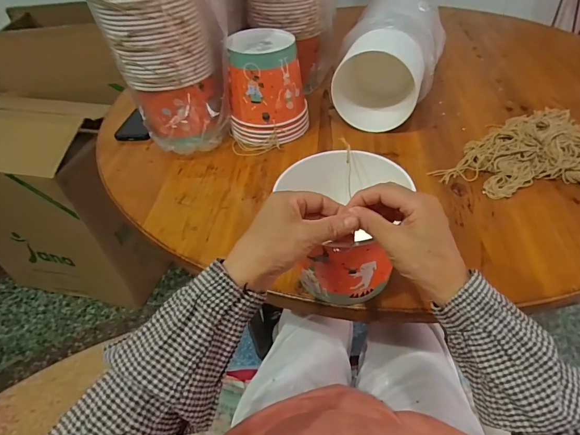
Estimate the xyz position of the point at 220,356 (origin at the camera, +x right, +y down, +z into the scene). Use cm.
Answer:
(-5.4, 11.0, 29.7)

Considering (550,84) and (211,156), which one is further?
(550,84)

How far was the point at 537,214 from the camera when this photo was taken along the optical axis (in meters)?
0.545

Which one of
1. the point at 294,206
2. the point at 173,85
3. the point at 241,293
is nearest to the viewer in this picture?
the point at 241,293

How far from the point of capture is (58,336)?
1380mm

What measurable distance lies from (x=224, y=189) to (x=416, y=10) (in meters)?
0.598

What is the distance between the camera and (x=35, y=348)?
135.1cm

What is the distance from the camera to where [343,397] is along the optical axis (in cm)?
50.7

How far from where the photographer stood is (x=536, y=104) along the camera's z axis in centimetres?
78.2

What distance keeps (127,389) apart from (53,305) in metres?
1.451

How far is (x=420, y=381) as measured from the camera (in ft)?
1.807

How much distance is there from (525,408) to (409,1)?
34.65 inches

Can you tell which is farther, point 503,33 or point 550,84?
point 503,33

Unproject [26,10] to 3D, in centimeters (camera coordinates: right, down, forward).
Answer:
(-108.0, -85.1, 161.1)

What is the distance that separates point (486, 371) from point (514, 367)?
2.0cm

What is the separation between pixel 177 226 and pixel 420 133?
501mm

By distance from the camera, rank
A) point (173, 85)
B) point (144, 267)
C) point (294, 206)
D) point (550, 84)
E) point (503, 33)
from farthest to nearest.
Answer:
point (144, 267) → point (503, 33) → point (550, 84) → point (173, 85) → point (294, 206)

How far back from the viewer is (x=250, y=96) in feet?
2.282

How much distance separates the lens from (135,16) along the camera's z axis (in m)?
0.605

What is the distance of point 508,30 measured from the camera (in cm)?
109.8

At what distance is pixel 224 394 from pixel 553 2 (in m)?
1.784

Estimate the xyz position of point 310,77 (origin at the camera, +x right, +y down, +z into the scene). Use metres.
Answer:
(0.049, -0.334, 0.881)

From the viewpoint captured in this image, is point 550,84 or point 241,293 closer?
point 241,293
